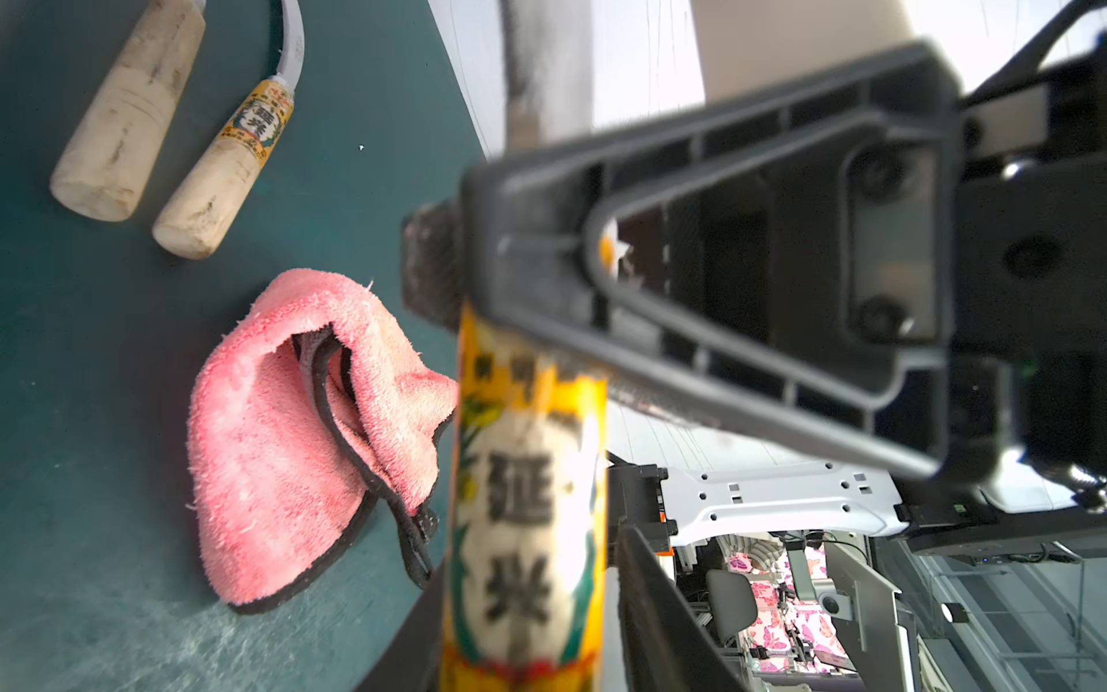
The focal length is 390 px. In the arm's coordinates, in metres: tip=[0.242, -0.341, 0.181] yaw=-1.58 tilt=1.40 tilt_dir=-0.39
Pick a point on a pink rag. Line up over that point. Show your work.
Pink rag: at (287, 448)
Where the gripper would land: (158, 599)
Error right in the picture ≈ 0.009 m
Error up in the picture ≈ 0.057 m
Picture right, in the arm's axes = (cos(yaw), sin(yaw)) = (cos(-1.58), sin(-1.58)) = (-0.009, -1.000)
Picture up, in the arm's axes = (-sin(yaw), cos(yaw)) = (1.000, -0.009)
Move = error right × picture right + error up × picture up = 0.009 × (-0.009, -1.000) + 0.057 × (1.000, -0.009) = (0.057, -0.010) m
Goal = tip + move = (0.242, -0.341) + (0.057, -0.010) = (0.299, -0.351) m
Length of the move = √(0.057² + (-0.010)²) = 0.058 m
Lined up before moving (within 0.02 m)? 0.058 ≥ 0.02, so no
